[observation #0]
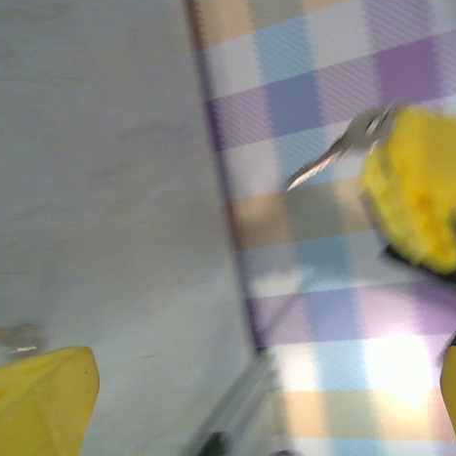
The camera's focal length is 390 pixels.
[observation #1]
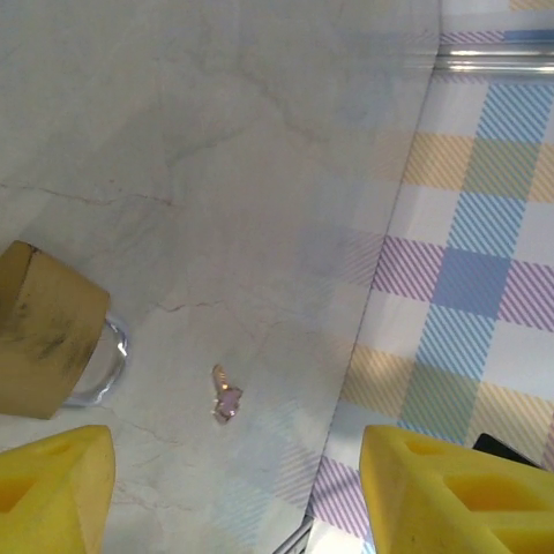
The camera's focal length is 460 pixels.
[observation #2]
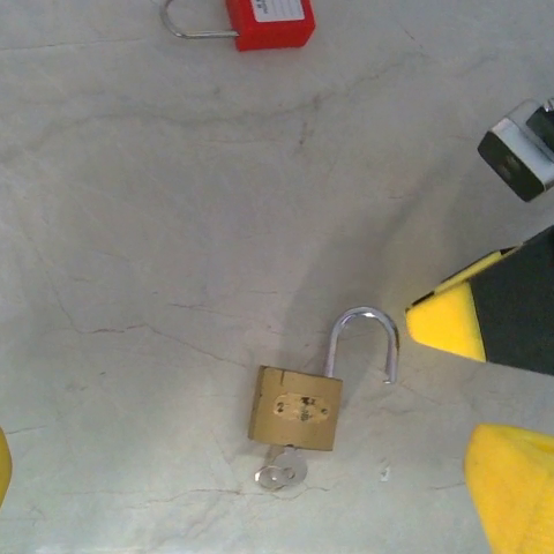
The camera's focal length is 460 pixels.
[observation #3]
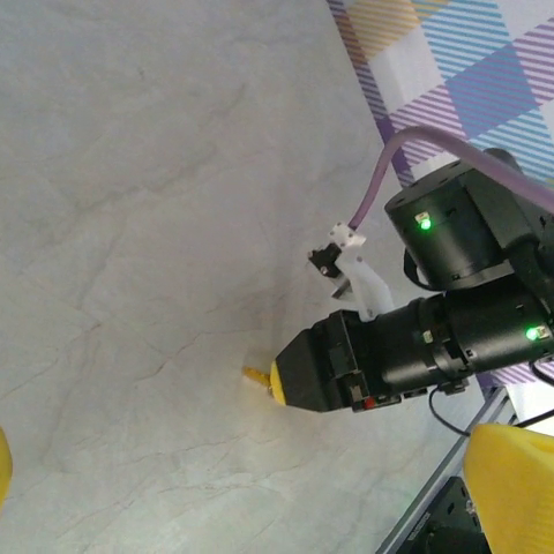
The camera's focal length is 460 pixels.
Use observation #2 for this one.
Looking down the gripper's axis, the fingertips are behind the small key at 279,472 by 11 cm.
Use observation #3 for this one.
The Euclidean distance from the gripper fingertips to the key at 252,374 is 28 cm.
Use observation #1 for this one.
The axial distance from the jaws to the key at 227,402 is 17 cm.
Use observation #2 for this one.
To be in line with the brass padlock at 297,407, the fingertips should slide 3 cm to the right.
